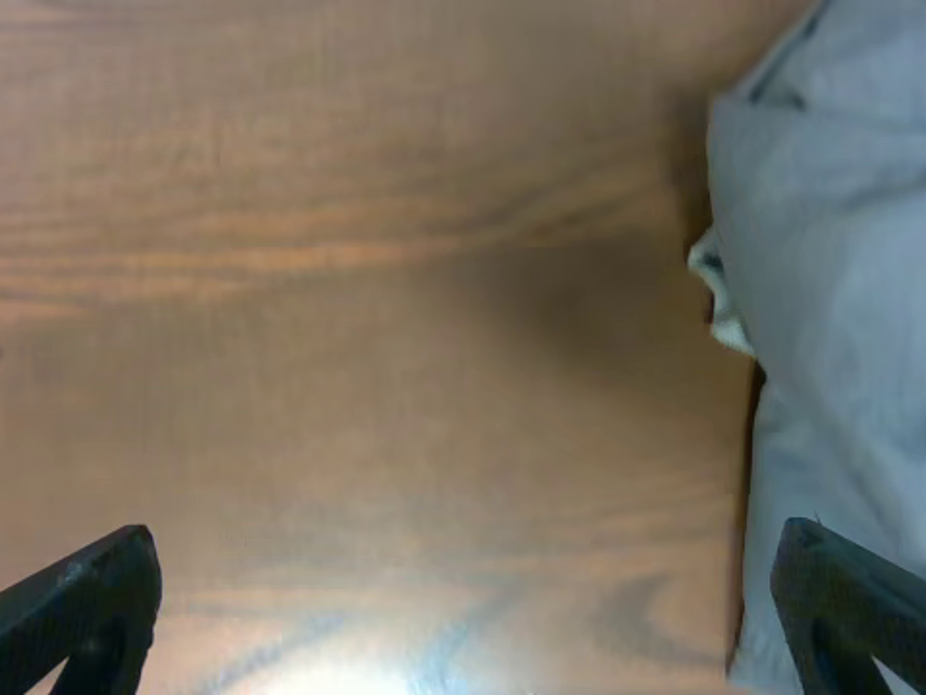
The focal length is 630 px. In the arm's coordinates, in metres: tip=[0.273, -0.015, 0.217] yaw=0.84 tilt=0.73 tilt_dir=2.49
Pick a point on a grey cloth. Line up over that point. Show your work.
Grey cloth: pixel (894, 248)
Going straight down, the gripper lands at: (494, 551)
Offset right in the image ≈ 0.151 m
Offset up in the image ≈ 0.110 m
Image right, in the arm's axes = (cos(yaw), sin(yaw)) = (cos(0.84), sin(0.84)) = (0.667, 0.745)
Image up, in the arm's axes = (-sin(yaw), cos(yaw)) = (-0.745, 0.667)
Move = offset right · image right + offset up · image up = 0.151 · (0.667, 0.745) + 0.110 · (-0.745, 0.667) = (0.019, 0.186) m
New position = tip + move = (0.273, -0.015) + (0.019, 0.186) = (0.292, 0.171) m
Distance to move = √(0.019² + 0.186²) = 0.187 m
Lined up before moving (within 0.02 m)? 0.187 ≥ 0.02, so no
